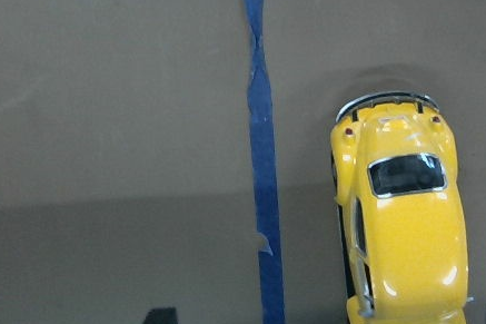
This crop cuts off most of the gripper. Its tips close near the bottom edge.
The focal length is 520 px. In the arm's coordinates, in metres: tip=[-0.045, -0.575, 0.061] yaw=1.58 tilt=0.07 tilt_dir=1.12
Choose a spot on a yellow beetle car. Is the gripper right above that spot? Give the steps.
Yellow beetle car: at (395, 166)
Spot straight below the gripper: (308, 243)
Gap right in the picture ≈ 0.029 m
Gap up in the picture ≈ 0.041 m
Picture right, in the arm's axes = (cos(yaw), sin(yaw)) = (cos(1.58), sin(1.58)) = (-0.009, 1.000)
Picture up, in the arm's axes = (-sin(yaw), cos(yaw)) = (-1.000, -0.009)
Move = gap right * picture right + gap up * picture up = 0.029 * (-0.009, 1.000) + 0.041 * (-1.000, -0.009) = (-0.041, 0.029) m
New position = tip + move = (-0.045, -0.575) + (-0.041, 0.029) = (-0.086, -0.546) m
Distance to move = sqrt((-0.041)^2 + 0.029^2) = 0.050 m
Lined up (within 0.02 m)? 0.050 >= 0.02, so no
